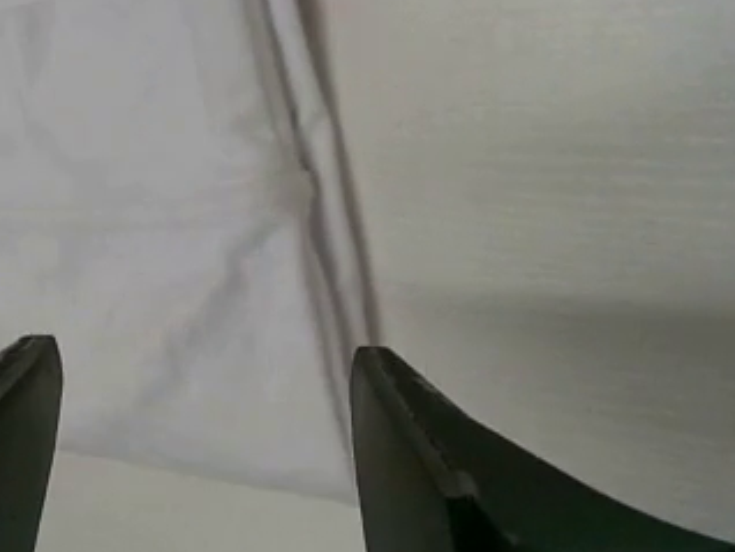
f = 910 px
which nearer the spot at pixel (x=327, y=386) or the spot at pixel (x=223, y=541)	spot at pixel (x=327, y=386)
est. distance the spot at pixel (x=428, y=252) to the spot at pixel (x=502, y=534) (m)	0.17
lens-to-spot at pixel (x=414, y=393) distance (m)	0.12
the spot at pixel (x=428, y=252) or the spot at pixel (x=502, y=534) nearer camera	spot at pixel (x=502, y=534)
